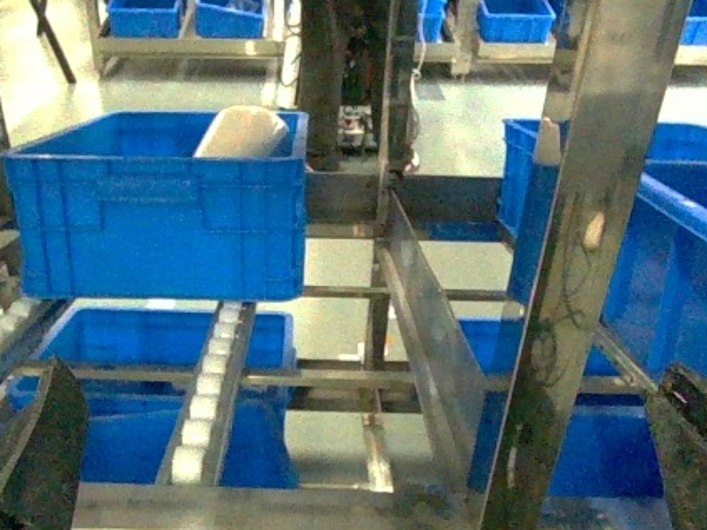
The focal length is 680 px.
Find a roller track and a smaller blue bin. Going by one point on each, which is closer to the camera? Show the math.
Roller track: at (208, 398), depth: about 57.8 cm
Smaller blue bin: at (157, 223), depth: about 71.4 cm
Compare the depths: 57.8 < 71.4
Answer: roller track
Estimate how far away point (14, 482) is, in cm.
8.0
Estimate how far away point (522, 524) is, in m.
0.424
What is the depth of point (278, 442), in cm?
93.1
